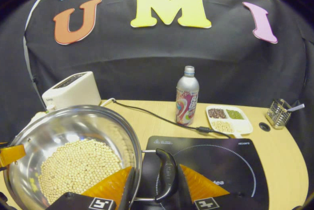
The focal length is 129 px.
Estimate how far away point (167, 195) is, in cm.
9.3
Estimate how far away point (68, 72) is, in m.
0.576
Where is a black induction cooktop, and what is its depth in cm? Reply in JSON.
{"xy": [216, 162], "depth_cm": 22.5}
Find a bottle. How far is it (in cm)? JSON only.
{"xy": [187, 96], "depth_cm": 34.4}
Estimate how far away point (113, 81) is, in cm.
62.2
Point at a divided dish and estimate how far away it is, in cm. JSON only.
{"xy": [229, 115], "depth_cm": 41.5}
